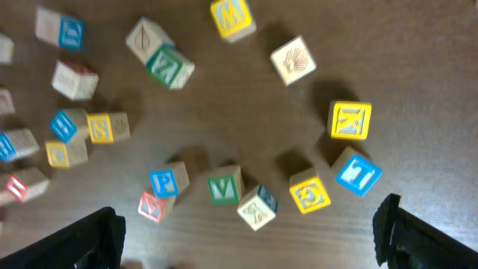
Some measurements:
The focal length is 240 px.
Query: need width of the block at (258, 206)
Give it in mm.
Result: 39 mm
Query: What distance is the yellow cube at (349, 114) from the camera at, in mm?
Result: 212 mm
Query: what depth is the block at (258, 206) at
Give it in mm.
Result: 250 mm
